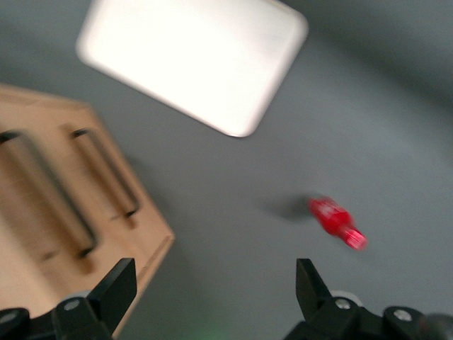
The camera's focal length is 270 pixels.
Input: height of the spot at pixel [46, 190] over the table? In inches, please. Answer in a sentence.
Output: Its height is 10.2 in.
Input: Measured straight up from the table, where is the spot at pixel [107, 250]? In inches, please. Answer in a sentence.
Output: It's 8.9 in up.
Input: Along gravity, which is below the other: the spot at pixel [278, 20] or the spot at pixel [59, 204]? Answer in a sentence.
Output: It's the spot at pixel [278, 20].
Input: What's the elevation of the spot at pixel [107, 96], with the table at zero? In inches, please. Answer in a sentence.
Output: Its height is 0.0 in.
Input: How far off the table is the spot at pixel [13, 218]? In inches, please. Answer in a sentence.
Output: It's 12.3 in up.
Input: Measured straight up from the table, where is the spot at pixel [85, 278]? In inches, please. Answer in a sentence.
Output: Its height is 11.2 in.
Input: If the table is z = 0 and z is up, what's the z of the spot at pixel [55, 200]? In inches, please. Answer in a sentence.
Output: Its height is 10.2 in.
